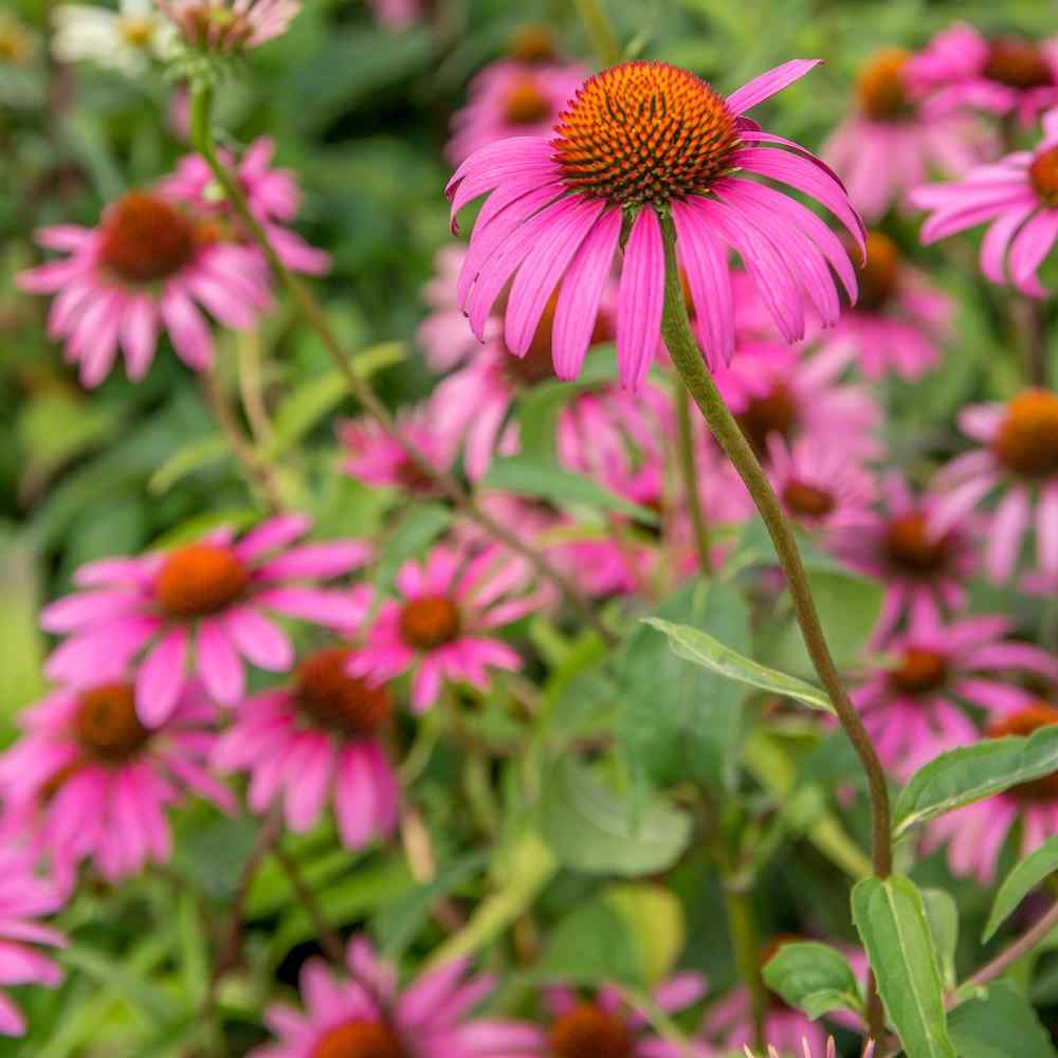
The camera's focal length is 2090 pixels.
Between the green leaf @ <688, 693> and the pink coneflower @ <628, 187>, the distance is 13.5 cm.
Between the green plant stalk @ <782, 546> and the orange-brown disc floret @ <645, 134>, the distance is 7.9 cm.
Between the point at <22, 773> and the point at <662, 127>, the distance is 30.8 cm.
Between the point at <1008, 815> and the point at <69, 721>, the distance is 26.9 cm.
